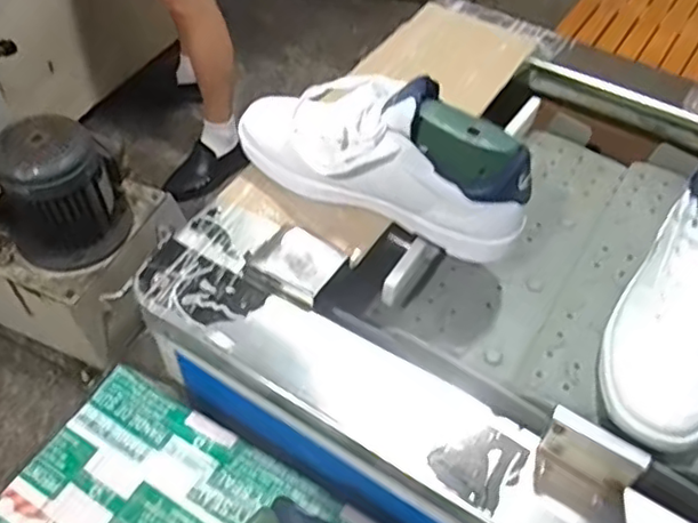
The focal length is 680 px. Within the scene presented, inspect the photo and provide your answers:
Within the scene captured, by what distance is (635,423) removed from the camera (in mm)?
558

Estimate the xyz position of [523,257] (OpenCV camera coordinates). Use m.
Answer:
(0.181, -0.004, 0.705)

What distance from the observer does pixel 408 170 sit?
569 millimetres

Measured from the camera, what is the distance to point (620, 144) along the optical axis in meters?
0.844

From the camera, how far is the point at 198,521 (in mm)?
544

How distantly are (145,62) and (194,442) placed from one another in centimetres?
149.4

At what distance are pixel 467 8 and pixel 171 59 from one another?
1.187 metres

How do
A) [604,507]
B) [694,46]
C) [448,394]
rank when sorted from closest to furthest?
[604,507] < [448,394] < [694,46]

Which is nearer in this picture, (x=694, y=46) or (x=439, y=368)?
(x=439, y=368)

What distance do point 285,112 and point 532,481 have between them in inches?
15.15

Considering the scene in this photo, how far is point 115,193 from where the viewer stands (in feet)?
4.134

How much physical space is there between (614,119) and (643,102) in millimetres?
48

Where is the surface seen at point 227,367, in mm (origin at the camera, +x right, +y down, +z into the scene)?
(-103, 90, 576)

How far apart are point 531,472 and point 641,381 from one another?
14.4 cm

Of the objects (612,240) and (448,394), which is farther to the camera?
(612,240)

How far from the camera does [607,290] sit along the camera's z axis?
26.11 inches

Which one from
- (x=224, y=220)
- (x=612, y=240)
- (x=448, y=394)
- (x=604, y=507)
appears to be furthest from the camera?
(x=612, y=240)

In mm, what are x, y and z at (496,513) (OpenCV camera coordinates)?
(103, 177, 477)

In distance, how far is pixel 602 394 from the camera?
1.917 feet

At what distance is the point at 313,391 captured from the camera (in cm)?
55.4

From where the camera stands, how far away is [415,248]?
2.075 feet

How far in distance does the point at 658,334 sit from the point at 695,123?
326 millimetres

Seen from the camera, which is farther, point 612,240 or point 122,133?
point 122,133
